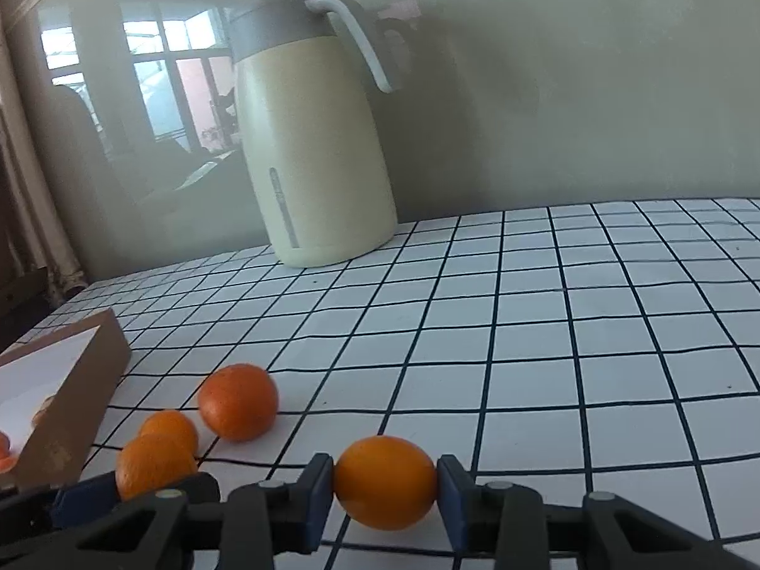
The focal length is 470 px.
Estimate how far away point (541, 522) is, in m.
0.079
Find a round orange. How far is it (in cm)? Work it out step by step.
Pixel: (384, 478)
Edges: (385, 436), (385, 529)
Span in pixels = 529 - 436 = 93 px
Real span ≈ 2.7 cm
Depth = focal length × real span / span in pixels = 470 × 2.7 / 93 = 13.6 cm
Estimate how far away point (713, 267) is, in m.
0.274
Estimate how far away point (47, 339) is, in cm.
34.6
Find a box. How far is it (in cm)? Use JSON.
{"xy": [76, 365], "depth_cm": 27.0}
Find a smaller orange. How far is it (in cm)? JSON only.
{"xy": [170, 422], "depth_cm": 22.1}
